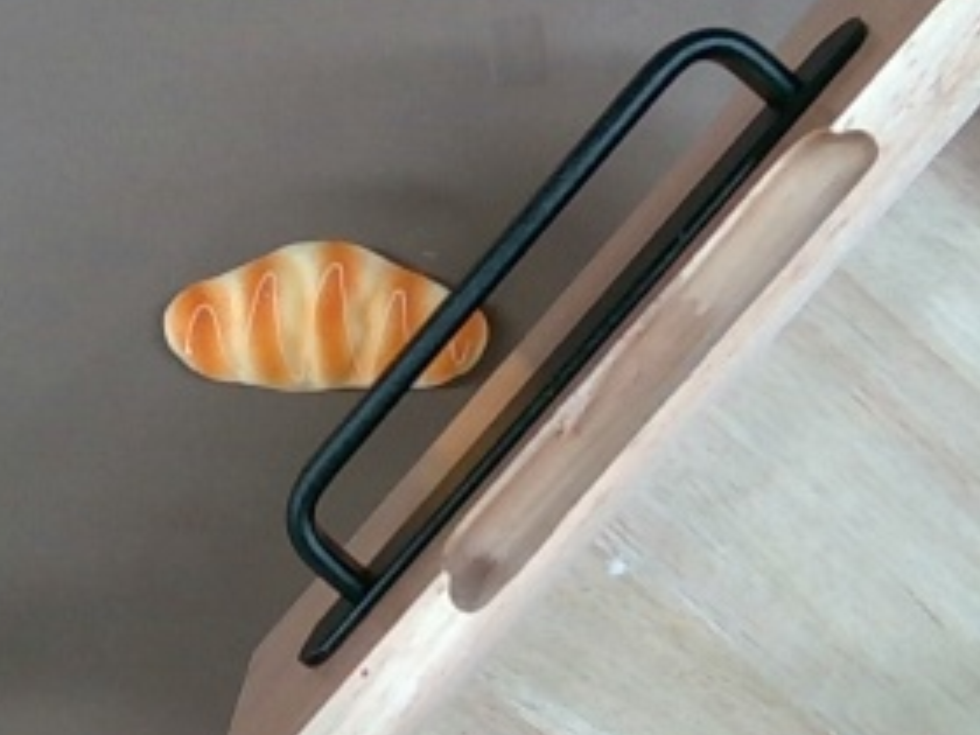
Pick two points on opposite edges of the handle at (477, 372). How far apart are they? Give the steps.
True size: about 16.3 cm
Opposite edges: (311, 565), (761, 47)
Size in pixels = sqrt((761 - 311)^2 + (565 - 47)^2) = 686 px
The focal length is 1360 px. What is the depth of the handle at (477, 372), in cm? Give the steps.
Distance = focal length * true size / size in pixels = 1360 * 16.3 / 686 = 32.3 cm
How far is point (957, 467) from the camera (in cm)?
39.0
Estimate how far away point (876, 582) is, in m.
0.39
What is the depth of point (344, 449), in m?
0.33
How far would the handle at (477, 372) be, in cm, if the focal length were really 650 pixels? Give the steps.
Distance = focal length * true size / size in pixels = 650 * 16.3 / 686 = 15.4 cm
